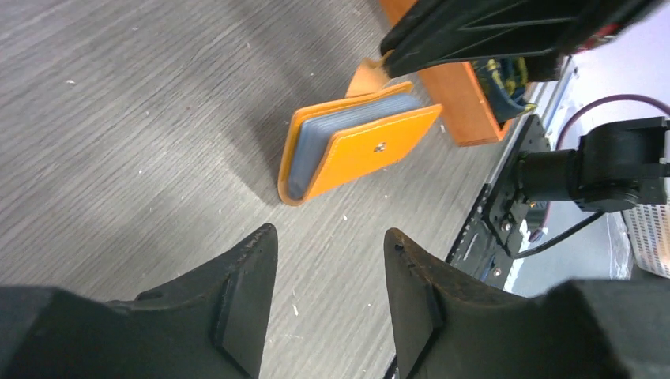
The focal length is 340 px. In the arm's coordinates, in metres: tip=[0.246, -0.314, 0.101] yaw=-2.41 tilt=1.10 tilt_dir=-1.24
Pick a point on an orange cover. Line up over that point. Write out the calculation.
Orange cover: pixel (355, 157)
Where the gripper would land: (246, 228)
Gap right in the image ≈ 0.041 m
Gap up in the image ≈ 0.043 m
Image right, in the arm's axes = (cos(yaw), sin(yaw)) = (cos(-2.41), sin(-2.41)) = (-0.744, -0.668)
Image up, in the arm's axes = (-sin(yaw), cos(yaw)) = (0.668, -0.744)
Move = gap right * image right + gap up * image up = 0.041 * (-0.744, -0.668) + 0.043 * (0.668, -0.744) = (-0.002, -0.059) m
Target = tip + move = (0.246, -0.314) + (-0.002, -0.059) = (0.244, -0.373) m
Distance to move = sqrt((-0.002)^2 + (-0.059)^2) = 0.059 m
Lined up to begin with (within 0.02 m)? 0.059 >= 0.02, so no
